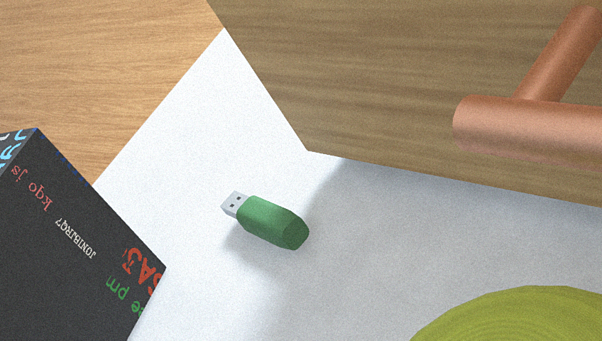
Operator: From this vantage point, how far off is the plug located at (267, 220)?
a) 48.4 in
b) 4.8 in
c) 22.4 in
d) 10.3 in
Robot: d) 10.3 in
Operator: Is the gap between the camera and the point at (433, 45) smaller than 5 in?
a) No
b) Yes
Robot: a) No
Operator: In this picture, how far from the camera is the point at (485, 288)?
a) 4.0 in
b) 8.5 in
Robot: b) 8.5 in
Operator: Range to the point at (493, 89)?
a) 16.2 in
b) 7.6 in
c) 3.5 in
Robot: b) 7.6 in
